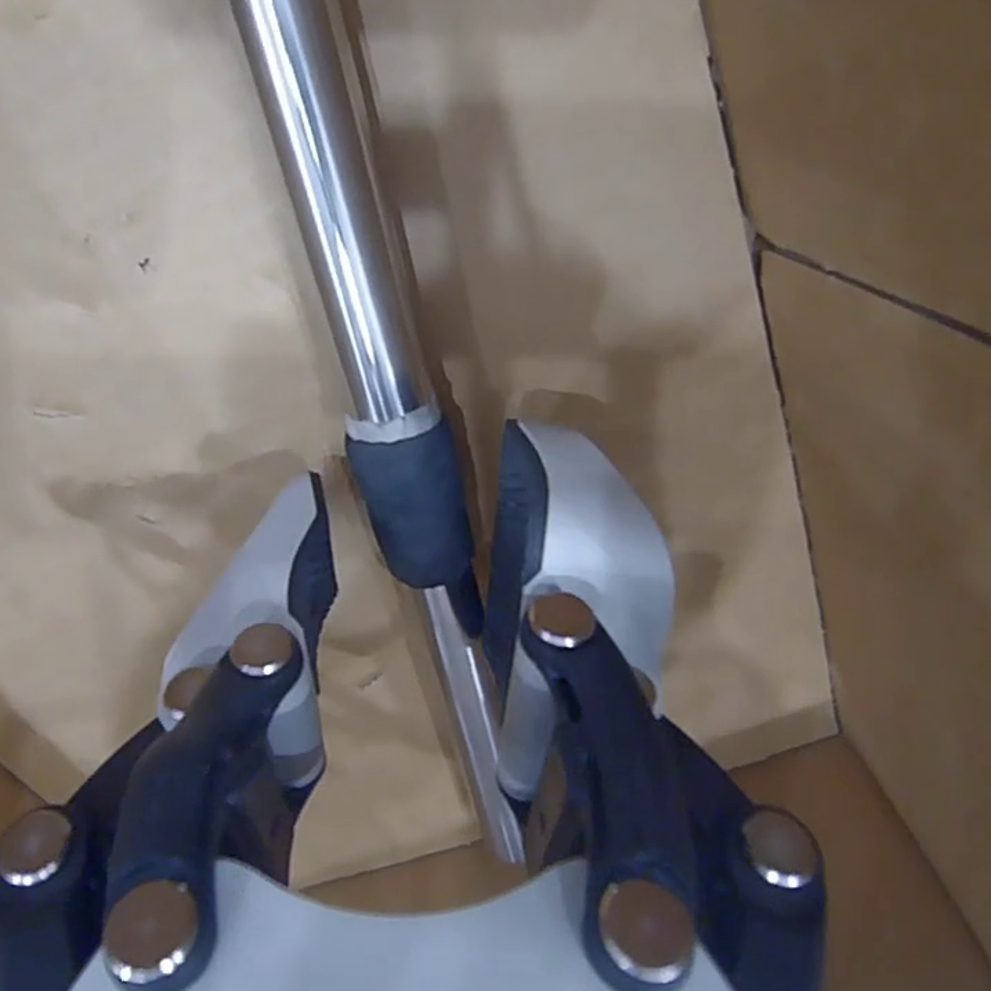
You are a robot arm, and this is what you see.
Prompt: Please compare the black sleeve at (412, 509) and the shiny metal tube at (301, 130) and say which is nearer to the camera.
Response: the shiny metal tube

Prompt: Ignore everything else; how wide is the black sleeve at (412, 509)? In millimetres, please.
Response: approximately 18 mm

